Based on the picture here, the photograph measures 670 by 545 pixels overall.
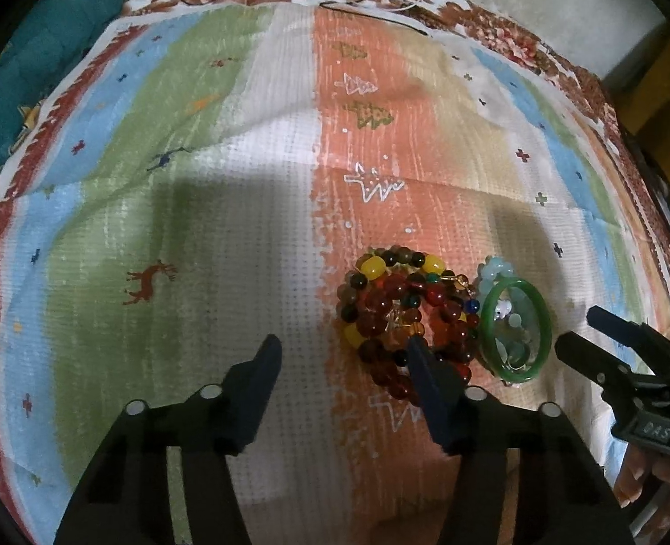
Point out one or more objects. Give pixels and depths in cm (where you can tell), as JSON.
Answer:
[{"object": "teal cloth", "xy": [42, 46]}, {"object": "striped cloth", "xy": [205, 246], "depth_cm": 14.1}, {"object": "green bangle", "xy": [517, 373]}]

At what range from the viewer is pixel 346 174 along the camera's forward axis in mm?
176

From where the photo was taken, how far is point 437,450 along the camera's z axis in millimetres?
125

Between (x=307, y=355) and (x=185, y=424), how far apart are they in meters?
0.08

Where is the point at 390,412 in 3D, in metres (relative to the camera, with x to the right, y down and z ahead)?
(0.029, 0.074, 0.130)

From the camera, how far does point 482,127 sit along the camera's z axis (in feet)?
0.78

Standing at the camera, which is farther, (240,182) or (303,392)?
(240,182)

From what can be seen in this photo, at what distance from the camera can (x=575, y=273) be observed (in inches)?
7.74

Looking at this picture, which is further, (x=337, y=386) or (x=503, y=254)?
(x=503, y=254)

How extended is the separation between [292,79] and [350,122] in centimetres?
8.6

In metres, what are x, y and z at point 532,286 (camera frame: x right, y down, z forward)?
(0.144, 0.010, 0.162)

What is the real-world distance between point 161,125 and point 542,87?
30.07 inches

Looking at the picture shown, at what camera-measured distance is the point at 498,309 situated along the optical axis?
157mm

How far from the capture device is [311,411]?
0.12 meters

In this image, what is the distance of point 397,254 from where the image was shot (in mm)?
158

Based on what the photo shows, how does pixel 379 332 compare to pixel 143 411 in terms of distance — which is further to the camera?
pixel 379 332

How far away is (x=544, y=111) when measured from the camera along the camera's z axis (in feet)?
1.11

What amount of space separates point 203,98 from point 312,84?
0.324ft
